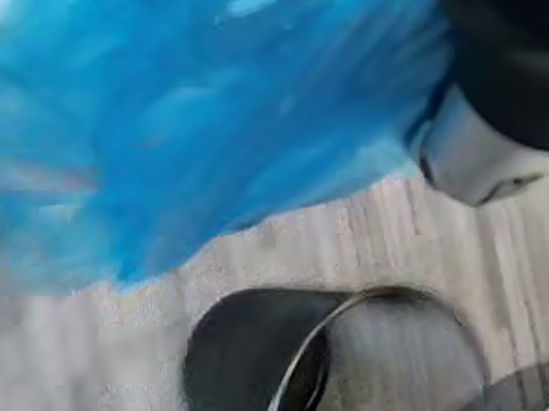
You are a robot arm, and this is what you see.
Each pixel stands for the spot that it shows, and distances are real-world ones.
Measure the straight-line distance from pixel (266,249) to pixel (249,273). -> about 3.5 cm
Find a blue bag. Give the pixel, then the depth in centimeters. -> (206,65), 9.3 cm
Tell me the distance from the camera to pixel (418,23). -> about 8.2 cm
